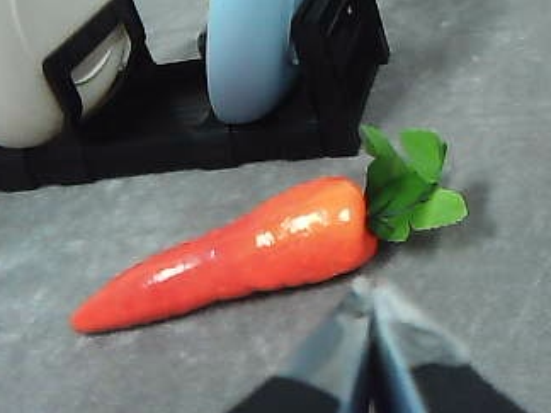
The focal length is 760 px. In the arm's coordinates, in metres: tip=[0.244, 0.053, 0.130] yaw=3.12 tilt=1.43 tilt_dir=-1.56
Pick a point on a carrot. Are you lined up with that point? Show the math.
Carrot: pixel (233, 255)
Spot straight below the gripper: below the picture
Offset right in the picture ≈ -0.078 m
Offset up in the picture ≈ 0.155 m
Picture right, in the arm's axes = (cos(yaw), sin(yaw)) = (cos(3.12), sin(3.12)) = (-1.000, 0.022)
Picture up, in the arm's axes = (-sin(yaw), cos(yaw)) = (-0.022, -1.000)
Move = offset right · picture right + offset up · picture up = -0.078 · (-1.000, 0.022) + 0.155 · (-0.022, -1.000) = (0.075, -0.157) m
New position = tip + move = (0.244, 0.053) + (0.075, -0.157) = (0.319, -0.104) m
Length of the move = √(0.075² + (-0.157)²) = 0.174 m
Lined up (within 0.02 m)? 0.174 ≥ 0.02, so no
